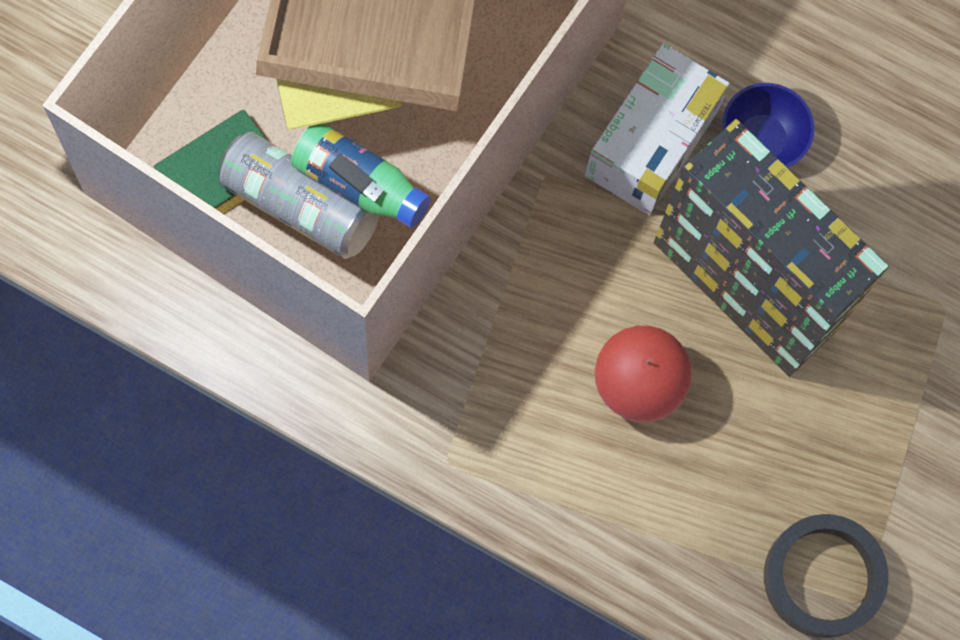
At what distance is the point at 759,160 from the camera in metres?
1.633

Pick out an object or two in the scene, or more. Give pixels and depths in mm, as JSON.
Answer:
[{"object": "box", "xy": [656, 129], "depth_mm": 1781}]

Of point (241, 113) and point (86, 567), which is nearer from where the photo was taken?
point (241, 113)

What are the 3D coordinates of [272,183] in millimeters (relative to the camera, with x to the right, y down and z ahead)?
(-172, -113, 1734)

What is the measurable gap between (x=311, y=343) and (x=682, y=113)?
37.3 centimetres

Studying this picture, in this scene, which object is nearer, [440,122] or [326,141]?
[326,141]

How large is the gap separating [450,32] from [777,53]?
0.344 m

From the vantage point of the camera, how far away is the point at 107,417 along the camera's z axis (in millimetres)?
2384

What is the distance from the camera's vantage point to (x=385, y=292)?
159.6 cm

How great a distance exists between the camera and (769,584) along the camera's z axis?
173.4cm

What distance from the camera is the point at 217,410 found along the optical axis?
2.391 metres

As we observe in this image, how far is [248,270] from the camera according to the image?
5.529ft

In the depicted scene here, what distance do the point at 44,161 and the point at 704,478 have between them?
2.086 ft

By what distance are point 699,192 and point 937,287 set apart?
302 mm

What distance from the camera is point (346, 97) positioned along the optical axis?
169.7 centimetres

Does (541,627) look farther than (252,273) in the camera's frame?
Yes

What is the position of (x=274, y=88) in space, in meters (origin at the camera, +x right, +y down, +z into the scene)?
(-0.182, -0.205, 1.851)

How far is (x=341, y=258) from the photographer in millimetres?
1813
